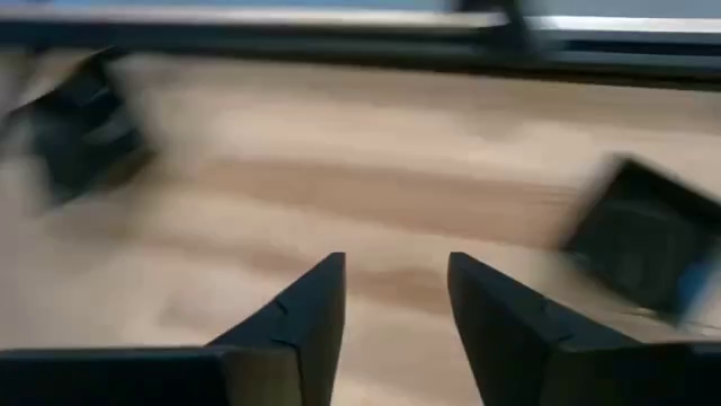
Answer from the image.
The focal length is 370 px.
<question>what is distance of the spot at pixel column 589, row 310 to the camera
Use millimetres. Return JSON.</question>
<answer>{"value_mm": 177}</answer>
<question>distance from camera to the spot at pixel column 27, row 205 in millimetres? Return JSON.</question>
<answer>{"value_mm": 270}</answer>
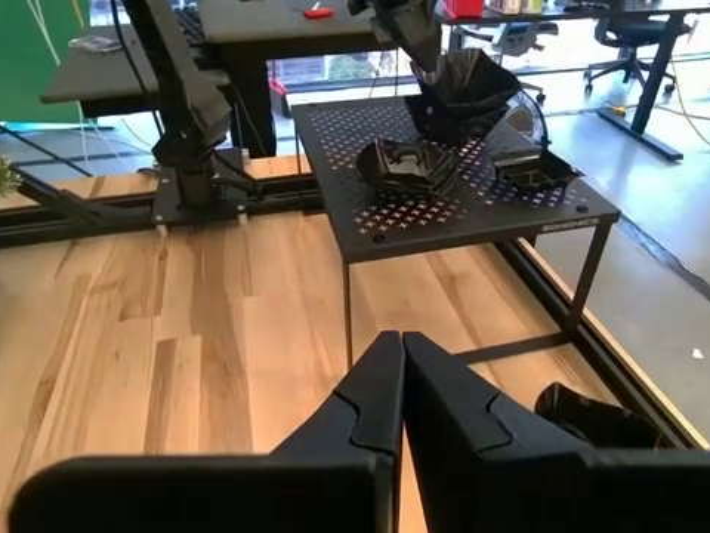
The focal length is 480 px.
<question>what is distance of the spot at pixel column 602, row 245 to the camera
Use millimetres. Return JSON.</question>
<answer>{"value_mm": 407}</answer>
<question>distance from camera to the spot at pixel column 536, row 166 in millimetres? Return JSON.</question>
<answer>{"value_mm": 432}</answer>
